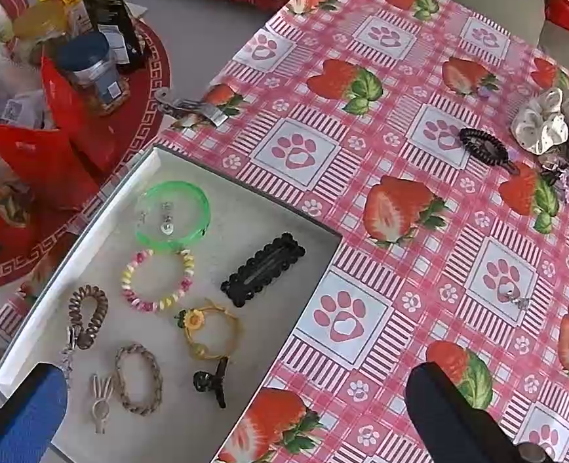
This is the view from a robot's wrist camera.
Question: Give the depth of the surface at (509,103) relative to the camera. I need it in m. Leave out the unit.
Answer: 0.469

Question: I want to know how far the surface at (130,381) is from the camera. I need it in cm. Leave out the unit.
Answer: 32.0

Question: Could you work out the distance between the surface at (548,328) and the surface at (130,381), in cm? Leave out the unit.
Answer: 41.8

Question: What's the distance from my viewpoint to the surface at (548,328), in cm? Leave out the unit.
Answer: 35.0

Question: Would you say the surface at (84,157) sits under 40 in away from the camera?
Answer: yes

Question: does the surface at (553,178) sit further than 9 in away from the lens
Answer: yes

